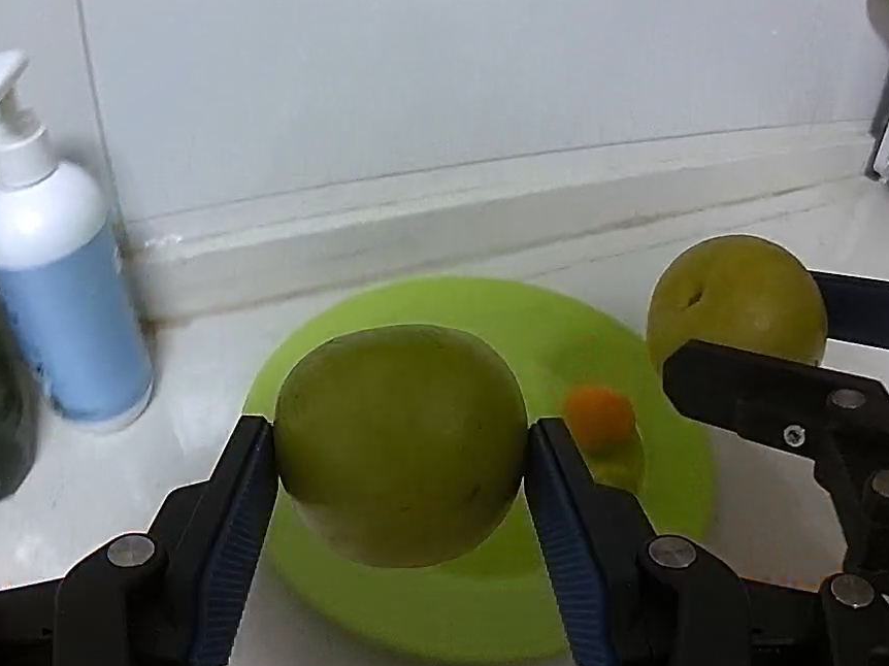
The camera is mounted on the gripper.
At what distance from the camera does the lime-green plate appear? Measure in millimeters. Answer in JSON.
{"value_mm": 220}
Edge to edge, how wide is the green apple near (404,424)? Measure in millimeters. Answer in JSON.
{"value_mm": 45}
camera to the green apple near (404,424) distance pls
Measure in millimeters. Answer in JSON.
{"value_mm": 101}
